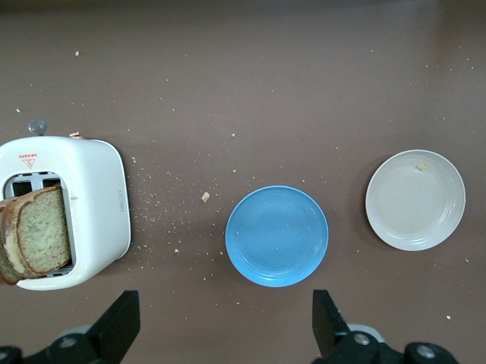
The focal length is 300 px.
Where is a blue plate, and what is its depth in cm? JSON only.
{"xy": [277, 233], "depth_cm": 57.8}
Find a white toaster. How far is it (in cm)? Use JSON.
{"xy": [86, 166], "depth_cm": 42.7}
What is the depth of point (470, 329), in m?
0.609
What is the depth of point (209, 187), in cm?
57.3
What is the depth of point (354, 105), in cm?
56.9
